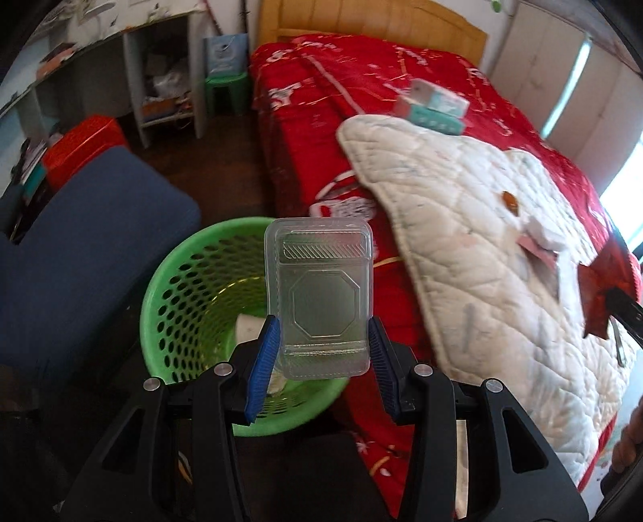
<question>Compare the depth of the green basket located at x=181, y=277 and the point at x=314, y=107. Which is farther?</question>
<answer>the point at x=314, y=107</answer>
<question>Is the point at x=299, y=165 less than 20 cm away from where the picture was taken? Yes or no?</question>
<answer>no</answer>
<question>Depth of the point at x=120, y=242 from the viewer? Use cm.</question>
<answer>28.5 cm</answer>
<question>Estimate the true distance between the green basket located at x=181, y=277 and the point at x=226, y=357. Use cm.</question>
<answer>21.2 cm</answer>
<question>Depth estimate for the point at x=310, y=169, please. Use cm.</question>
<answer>41.7 cm</answer>
